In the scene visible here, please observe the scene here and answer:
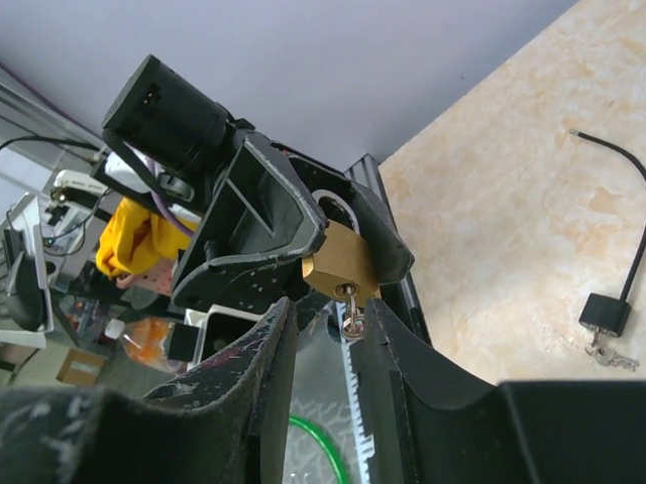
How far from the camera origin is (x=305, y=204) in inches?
6.67

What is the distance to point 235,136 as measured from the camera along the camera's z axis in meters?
0.31

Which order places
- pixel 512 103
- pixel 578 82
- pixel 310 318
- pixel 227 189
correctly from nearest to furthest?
pixel 227 189, pixel 310 318, pixel 578 82, pixel 512 103

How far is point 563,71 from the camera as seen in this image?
1.871 ft

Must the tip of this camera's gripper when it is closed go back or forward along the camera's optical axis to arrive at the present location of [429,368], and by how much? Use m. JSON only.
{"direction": "back", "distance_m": 0.065}

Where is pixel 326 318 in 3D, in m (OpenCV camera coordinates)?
(0.006, 0.119, 0.679)

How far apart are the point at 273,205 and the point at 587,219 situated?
0.39 metres

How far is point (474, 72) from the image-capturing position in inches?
28.66

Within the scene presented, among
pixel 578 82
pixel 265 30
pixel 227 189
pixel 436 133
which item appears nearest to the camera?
pixel 227 189

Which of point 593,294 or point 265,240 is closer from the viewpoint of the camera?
point 265,240

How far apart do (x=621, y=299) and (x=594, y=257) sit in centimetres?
6.0

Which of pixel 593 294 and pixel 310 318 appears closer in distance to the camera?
pixel 310 318

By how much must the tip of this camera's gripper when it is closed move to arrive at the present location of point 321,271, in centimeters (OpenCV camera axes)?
(-0.4, -1.0, 1.6)

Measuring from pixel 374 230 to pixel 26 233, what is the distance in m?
0.56

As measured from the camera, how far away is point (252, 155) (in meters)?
0.21

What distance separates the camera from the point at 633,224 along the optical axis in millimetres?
413

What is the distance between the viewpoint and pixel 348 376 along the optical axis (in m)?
0.59

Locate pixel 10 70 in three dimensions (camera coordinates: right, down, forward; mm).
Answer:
(-469, -259, 675)

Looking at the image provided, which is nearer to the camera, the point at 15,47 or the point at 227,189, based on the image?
the point at 227,189

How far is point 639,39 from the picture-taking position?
1.661 feet

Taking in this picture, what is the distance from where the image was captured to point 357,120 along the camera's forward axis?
0.78 meters

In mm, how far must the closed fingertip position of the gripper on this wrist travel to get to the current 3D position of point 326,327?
532

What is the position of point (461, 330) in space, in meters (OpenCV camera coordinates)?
(0.162, 0.103, 0.502)

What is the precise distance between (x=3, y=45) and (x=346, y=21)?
50.1cm

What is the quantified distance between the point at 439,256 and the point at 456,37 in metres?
0.37

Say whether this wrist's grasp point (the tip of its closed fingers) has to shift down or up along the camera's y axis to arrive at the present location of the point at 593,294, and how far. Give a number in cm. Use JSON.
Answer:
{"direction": "down", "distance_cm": 2.8}

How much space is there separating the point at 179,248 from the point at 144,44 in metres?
0.36
